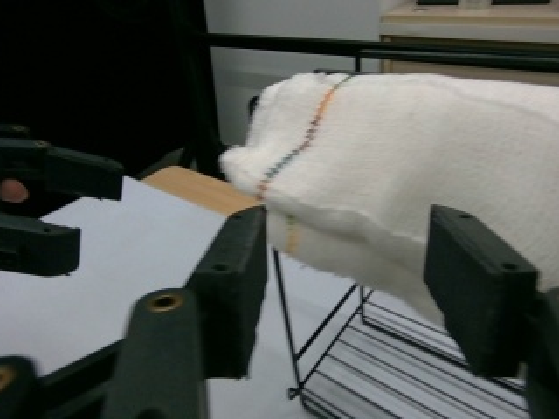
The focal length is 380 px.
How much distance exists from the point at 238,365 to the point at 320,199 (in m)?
0.09

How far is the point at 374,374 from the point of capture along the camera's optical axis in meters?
0.33

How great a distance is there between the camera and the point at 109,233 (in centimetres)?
57.9

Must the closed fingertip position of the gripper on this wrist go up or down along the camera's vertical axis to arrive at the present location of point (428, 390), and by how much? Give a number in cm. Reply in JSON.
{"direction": "down", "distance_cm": 14.8}

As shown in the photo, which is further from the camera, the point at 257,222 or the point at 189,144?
the point at 189,144

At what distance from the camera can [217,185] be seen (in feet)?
2.27

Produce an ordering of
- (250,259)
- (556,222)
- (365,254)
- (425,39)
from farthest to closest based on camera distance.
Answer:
(425,39) → (365,254) → (556,222) → (250,259)

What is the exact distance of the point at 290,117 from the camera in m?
0.17

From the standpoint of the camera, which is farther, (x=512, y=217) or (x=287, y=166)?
(x=287, y=166)

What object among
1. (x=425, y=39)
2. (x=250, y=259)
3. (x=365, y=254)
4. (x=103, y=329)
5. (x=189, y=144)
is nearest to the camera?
(x=250, y=259)

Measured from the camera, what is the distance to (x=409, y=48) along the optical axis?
0.96m

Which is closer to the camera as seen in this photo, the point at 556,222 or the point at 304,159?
the point at 556,222

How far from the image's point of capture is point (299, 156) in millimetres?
161

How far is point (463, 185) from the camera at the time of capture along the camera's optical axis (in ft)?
0.43

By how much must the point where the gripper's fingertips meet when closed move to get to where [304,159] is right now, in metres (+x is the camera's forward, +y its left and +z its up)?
(0.048, 0.009, 0.027)

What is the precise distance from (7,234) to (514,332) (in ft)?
0.61

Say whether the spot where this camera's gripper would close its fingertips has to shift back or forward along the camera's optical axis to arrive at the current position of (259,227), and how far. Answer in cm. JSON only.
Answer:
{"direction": "back", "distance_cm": 1.9}

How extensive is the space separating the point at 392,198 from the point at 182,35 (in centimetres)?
152.7

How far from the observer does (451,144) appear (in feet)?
0.44

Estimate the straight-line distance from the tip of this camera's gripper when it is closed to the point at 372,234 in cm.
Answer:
3.6

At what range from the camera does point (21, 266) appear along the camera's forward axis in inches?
6.75

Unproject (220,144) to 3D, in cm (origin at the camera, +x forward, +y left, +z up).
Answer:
(173.2, 25.7, 29.4)

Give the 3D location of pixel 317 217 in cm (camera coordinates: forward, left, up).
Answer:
(15.0, -1.5, -0.3)

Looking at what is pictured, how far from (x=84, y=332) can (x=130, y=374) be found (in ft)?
1.41

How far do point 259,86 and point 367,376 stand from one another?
161.4cm

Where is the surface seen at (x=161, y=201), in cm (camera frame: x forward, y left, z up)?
(63.7, 18.9, 1.3)
